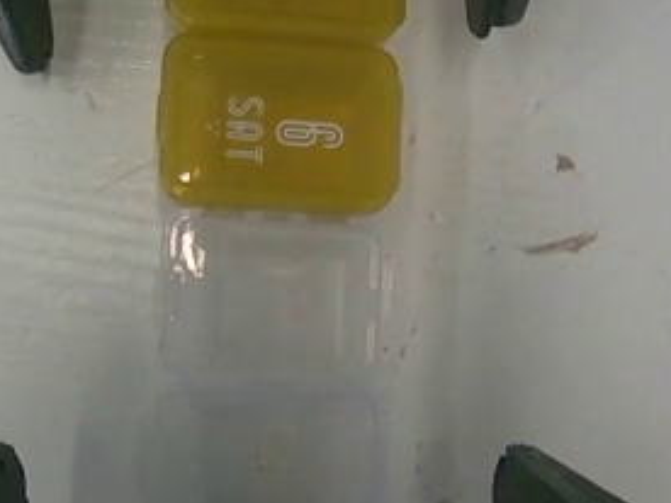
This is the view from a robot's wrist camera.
### Find the depth of the point at (86,88).
1) 44.4 centimeters 2) 70.0 centimeters 3) 28.2 centimeters 4) 17.9 centimeters
4) 17.9 centimeters

### Give the 3D distance separating the point at (489,336) and the point at (86,88).
1) 15.7 centimeters 2) 9.2 centimeters
2) 9.2 centimeters

### please estimate depth for the point at (37,499)
1) 8.1 centimeters 2) 17.0 centimeters
2) 17.0 centimeters

### I want to know how far the point at (463,61) is from the camera.
1) 27.8 centimeters 2) 9.5 centimeters 3) 13.6 centimeters 4) 19.5 centimeters
4) 19.5 centimeters

### What is the distance between the camera and the point at (489,336)?
1) 19.0 centimeters 2) 9.7 centimeters
1) 19.0 centimeters

